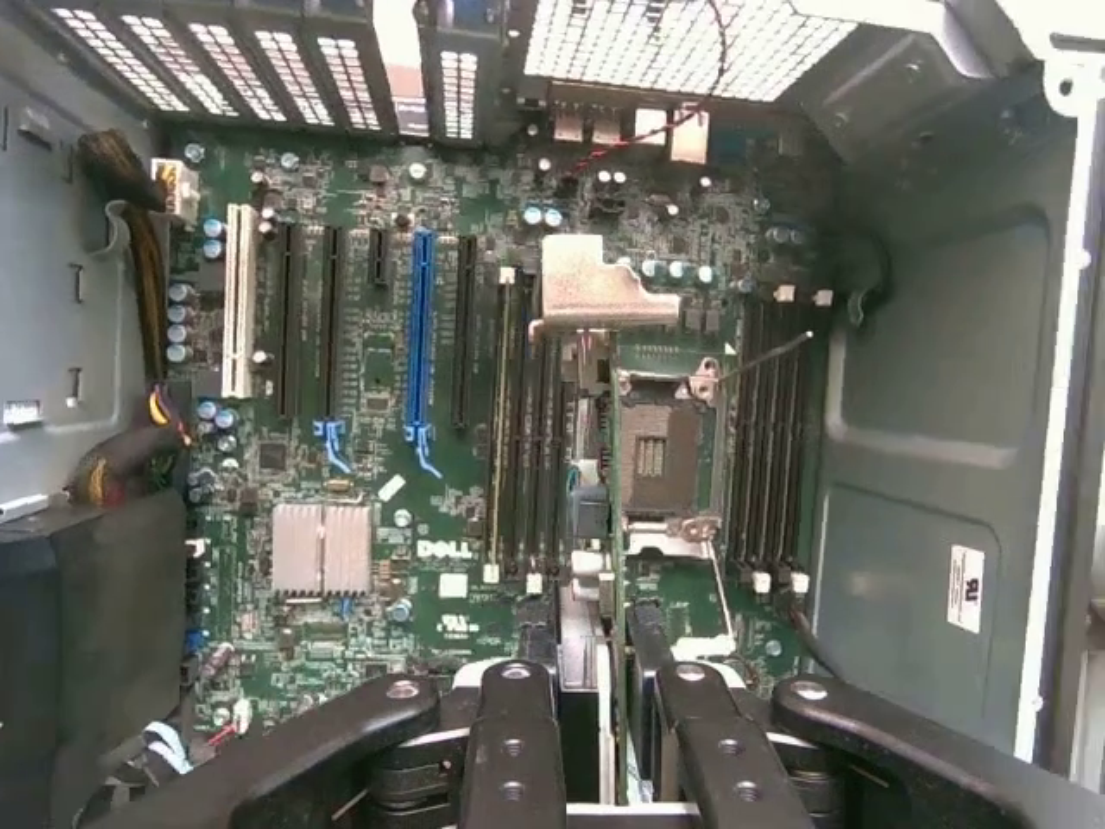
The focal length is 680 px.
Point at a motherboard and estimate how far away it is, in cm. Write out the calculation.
Location: (423, 456)
Edge pixels: (195, 433), (739, 436)
Span in pixels = sqrt((739 - 195)**2 + (436 - 433)**2) = 544 px
Actual span ~ 26.0 cm
Distance from the camera = focal length * actual span / span in pixels = 680 * 26.0 / 544 = 32.5 cm
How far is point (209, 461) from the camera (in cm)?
31.4
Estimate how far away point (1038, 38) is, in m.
0.196
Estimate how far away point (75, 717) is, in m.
0.207
